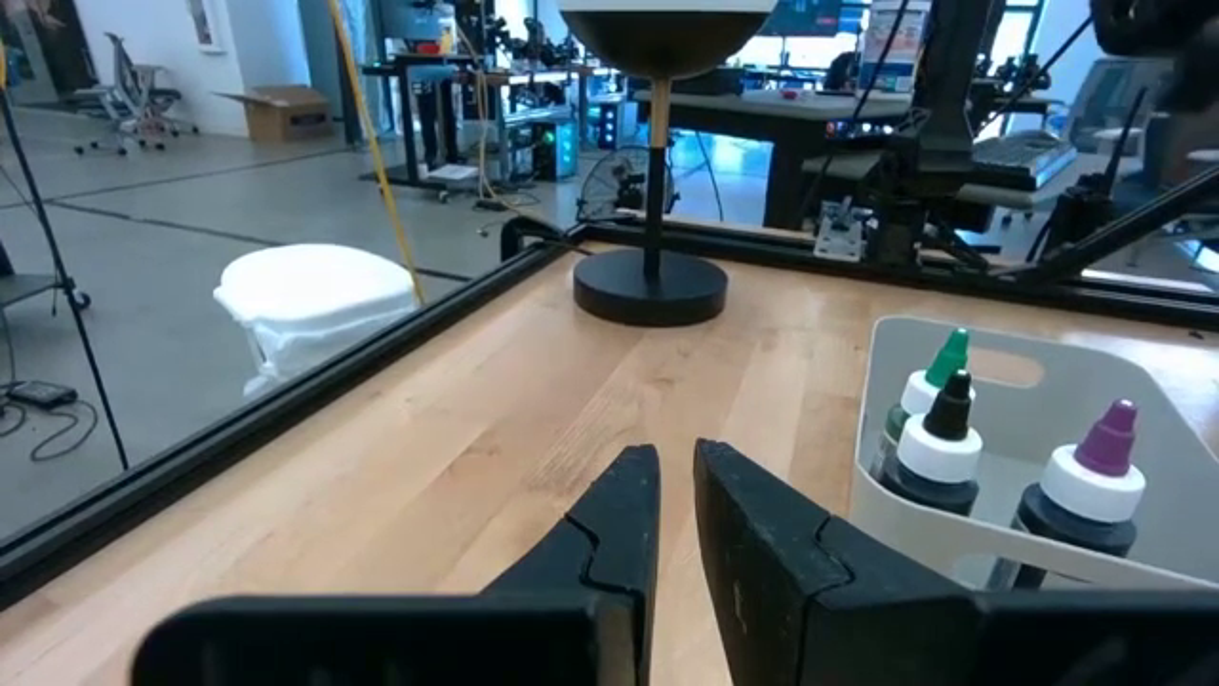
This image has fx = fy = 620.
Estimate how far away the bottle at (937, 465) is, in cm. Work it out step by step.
Actual span ≈ 4.3 cm
Edges: (919, 503), (970, 401)
Apparent span = √((970 − 919)² + (503 − 401)²) = 114 px
Distance = focal length × actual span / apparent span = 620 × 4.3 / 114 = 23.4 cm
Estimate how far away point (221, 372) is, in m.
2.089
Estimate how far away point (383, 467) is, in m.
0.368
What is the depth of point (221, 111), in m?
5.410
